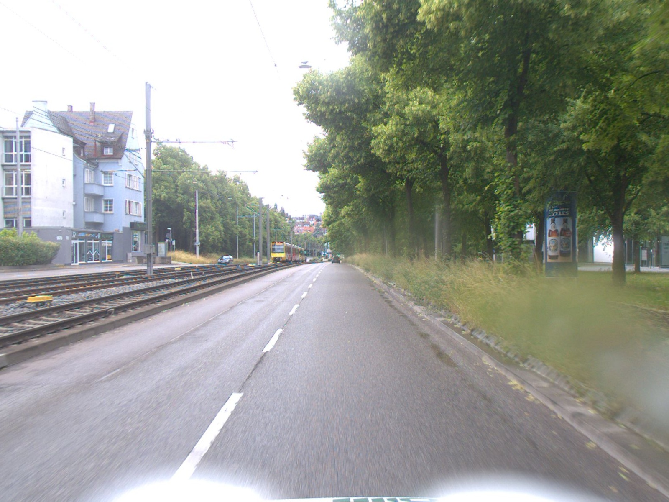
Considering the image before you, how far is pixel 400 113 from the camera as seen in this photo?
22.0 metres

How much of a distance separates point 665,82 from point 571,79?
4.88m

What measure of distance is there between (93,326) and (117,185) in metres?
71.4

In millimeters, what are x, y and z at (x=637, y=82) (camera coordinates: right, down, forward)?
(7759, -4106, 17049)

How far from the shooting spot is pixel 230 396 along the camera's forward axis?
22.8 ft

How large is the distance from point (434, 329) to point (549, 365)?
5013mm

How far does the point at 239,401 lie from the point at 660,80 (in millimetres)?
14282

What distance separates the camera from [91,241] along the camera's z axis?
69.0 meters

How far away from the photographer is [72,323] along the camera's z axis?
1299cm

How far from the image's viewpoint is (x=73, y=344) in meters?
10.5

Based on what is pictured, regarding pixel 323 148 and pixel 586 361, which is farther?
pixel 323 148

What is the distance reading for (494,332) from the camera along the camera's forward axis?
10.9 m

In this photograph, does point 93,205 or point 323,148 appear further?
point 93,205

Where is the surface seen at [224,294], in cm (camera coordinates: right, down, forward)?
(-360, 136, 2227)

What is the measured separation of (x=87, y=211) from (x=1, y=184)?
11.5 meters

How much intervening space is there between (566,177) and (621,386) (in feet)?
77.7

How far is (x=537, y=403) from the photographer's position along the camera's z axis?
22.1 feet

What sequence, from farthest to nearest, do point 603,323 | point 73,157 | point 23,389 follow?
point 73,157 → point 23,389 → point 603,323

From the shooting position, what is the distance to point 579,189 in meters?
29.3

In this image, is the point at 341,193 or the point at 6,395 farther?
the point at 341,193

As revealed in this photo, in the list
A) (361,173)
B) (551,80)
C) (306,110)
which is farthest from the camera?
(361,173)

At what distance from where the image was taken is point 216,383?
7577 mm

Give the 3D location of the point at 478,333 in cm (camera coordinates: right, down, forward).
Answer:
(247, 134, 1156)
